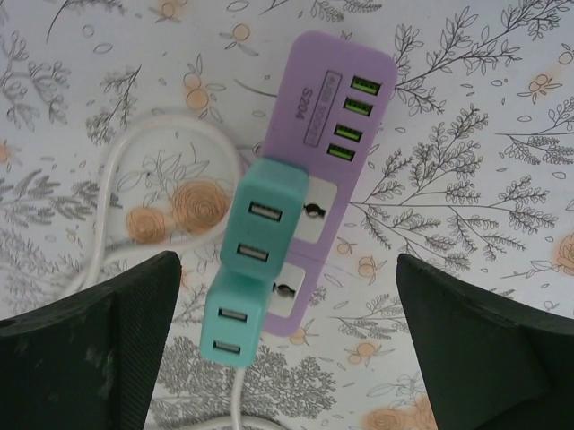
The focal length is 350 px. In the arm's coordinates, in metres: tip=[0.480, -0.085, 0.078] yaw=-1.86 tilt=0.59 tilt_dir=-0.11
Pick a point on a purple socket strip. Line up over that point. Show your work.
Purple socket strip: pixel (317, 87)
Going straight down, the gripper lands at: (286, 259)
Gap right in the picture ≈ 0.010 m
Gap up in the picture ≈ 0.071 m
Picture right, in the arm's axes = (cos(yaw), sin(yaw)) = (cos(-1.86), sin(-1.86)) = (-0.285, -0.958)
Picture up, in the arm's axes = (-sin(yaw), cos(yaw)) = (0.958, -0.285)
Move = gap right · picture right + gap up · picture up = 0.010 · (-0.285, -0.958) + 0.071 · (0.958, -0.285) = (0.065, -0.030) m
New position = tip + move = (0.480, -0.085) + (0.065, -0.030) = (0.545, -0.115) m
Distance to move = √(0.065² + (-0.030)²) = 0.072 m
Lined up to begin with (within 0.02 m)? 0.072 ≥ 0.02, so no
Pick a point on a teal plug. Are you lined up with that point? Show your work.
Teal plug: pixel (272, 192)
Going straight down, the gripper lands at: (286, 259)
Gap right in the picture ≈ -0.003 m
Gap up in the picture ≈ 0.032 m
Picture right, in the arm's axes = (cos(yaw), sin(yaw)) = (cos(-1.86), sin(-1.86)) = (-0.285, -0.958)
Picture up, in the arm's axes = (-sin(yaw), cos(yaw)) = (0.958, -0.285)
Move = gap right · picture right + gap up · picture up = -0.003 · (-0.285, -0.958) + 0.032 · (0.958, -0.285) = (0.032, -0.006) m
New position = tip + move = (0.480, -0.085) + (0.032, -0.006) = (0.512, -0.091) m
Distance to move = √(0.032² + (-0.006)²) = 0.033 m
Lined up (within 0.02 m)? 0.033 ≥ 0.02, so no
